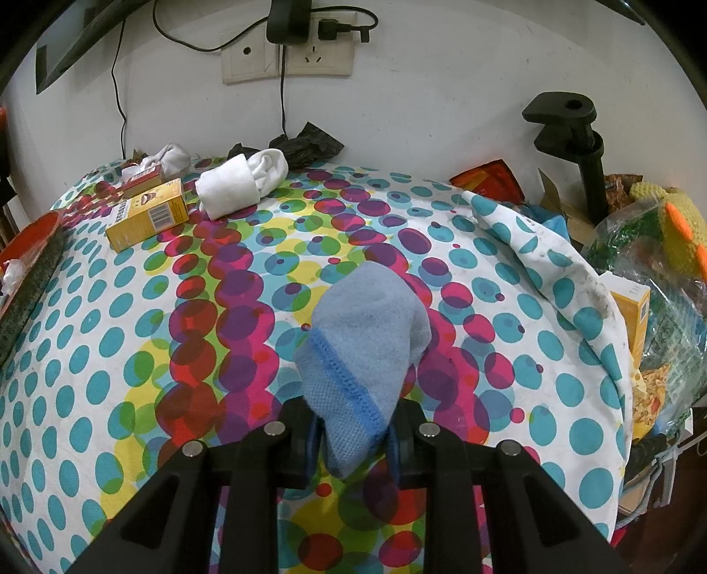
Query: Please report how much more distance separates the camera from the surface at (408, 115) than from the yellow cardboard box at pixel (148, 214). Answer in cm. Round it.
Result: 6 cm
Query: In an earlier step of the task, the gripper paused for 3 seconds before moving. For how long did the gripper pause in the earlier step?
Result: 3 seconds
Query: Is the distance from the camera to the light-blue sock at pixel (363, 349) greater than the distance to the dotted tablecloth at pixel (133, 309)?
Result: no
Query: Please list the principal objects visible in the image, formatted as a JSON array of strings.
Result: ["light-blue sock", "black gripper", "dotted tablecloth", "yellow box", "white rolled cloth", "wall socket", "black cable", "clear plastic bag"]
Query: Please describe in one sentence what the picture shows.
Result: A black two-jaw gripper holds a light-blue sock above a table covered with a colourful dotted cloth, with boxes and white fabric items towards the back.
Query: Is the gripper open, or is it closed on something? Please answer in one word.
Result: Closed
